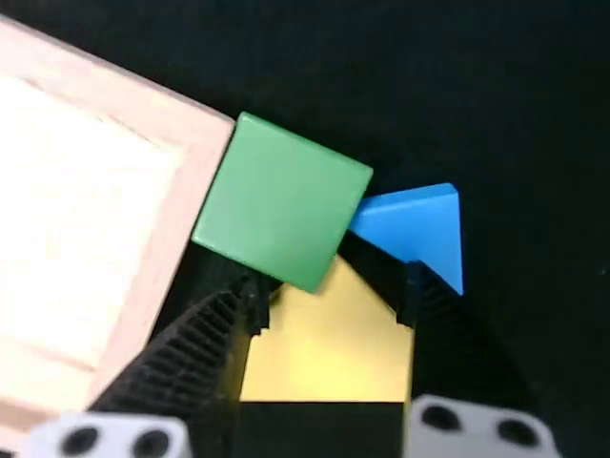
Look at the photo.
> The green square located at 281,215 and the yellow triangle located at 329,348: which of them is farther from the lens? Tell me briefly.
Looks like the yellow triangle.
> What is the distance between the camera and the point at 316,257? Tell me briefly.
Close to 10.8 cm.
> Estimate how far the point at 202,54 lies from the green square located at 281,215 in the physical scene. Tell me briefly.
Looks like 4.3 cm.
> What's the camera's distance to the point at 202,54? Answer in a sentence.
That's 10.5 cm.
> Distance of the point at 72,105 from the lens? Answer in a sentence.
It's about 10.6 cm away.
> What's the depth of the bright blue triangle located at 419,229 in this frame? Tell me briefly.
Somewhere near 11.5 cm.
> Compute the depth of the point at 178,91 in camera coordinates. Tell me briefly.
About 10.7 cm.
